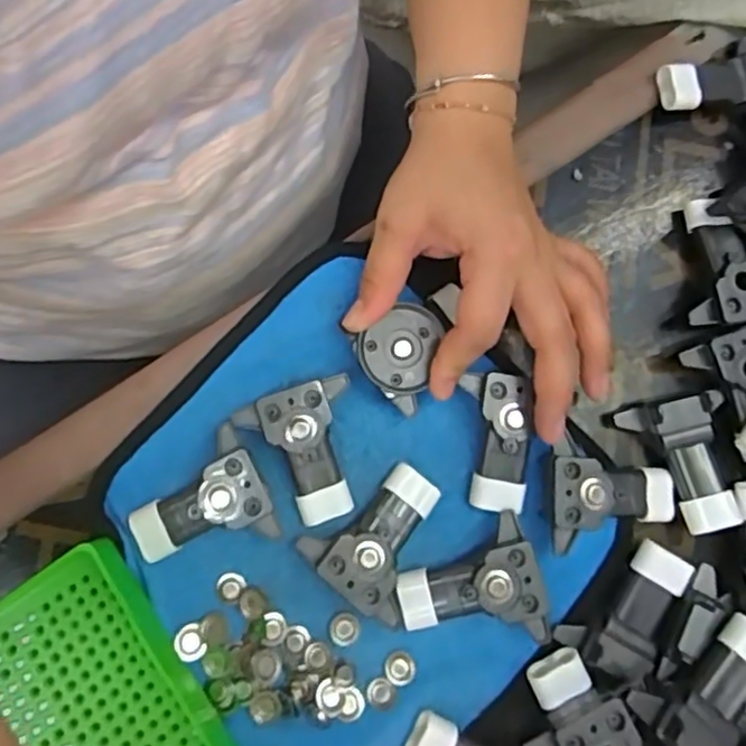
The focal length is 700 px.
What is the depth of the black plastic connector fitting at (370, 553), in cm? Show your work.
Endpoints: (439, 489), (346, 601)
Physical span ≈ 6.9 cm
Span in the image = √((439 − 346)² + (601 − 489)²) = 146 px
Depth = focal length × physical span ÷ span in the image = 700 × 6.9 ÷ 146 = 33.1 cm
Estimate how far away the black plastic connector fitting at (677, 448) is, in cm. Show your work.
Endpoints: (660, 401), (700, 536)
Physical span ≈ 7.0 cm
Span in the image = √((700 − 660)² + (536 − 401)²) = 141 px
Depth = focal length × physical span ÷ span in the image = 700 × 7.0 ÷ 141 = 34.8 cm
